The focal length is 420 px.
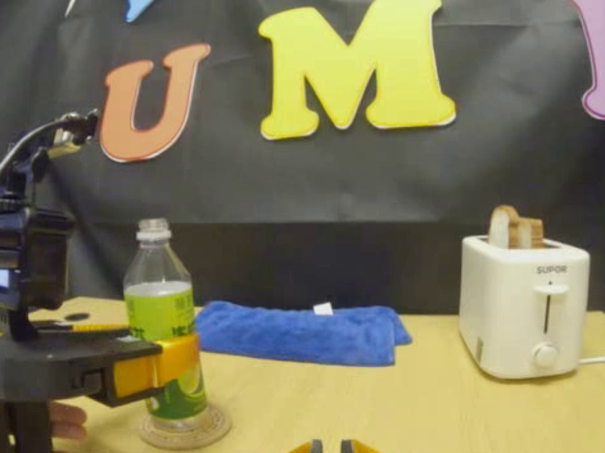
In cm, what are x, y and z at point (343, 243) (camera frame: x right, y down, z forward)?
(7.4, 3.2, 75.6)

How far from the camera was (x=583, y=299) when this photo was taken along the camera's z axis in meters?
0.387

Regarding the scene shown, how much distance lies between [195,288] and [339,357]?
1.511ft

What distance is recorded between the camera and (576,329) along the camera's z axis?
0.388m

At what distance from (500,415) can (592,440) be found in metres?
0.101

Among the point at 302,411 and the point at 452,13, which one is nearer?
the point at 302,411

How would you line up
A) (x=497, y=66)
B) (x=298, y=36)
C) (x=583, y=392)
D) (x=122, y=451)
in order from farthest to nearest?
1. (x=298, y=36)
2. (x=497, y=66)
3. (x=583, y=392)
4. (x=122, y=451)

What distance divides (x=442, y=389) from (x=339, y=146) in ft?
1.662

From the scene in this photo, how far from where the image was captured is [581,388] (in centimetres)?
36.1

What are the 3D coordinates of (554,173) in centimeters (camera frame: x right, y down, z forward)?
(39.8, -11.3, 59.2)

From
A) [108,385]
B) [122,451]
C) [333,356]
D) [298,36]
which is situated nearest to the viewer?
[108,385]

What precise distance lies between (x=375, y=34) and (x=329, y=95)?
165 millimetres

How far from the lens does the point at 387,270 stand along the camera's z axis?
2.394 feet

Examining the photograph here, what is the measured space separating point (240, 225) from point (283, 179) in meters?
0.136

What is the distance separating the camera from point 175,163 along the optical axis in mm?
912

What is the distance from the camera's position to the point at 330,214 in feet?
2.498

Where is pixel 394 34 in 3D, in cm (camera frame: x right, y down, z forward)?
(16.0, -41.3, 70.0)

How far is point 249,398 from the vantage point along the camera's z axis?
426mm

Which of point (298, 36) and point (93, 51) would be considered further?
point (93, 51)

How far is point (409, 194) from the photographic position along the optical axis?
2.302ft

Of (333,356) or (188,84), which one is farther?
(188,84)

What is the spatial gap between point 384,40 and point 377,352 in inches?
24.15

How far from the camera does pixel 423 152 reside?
68.7 centimetres
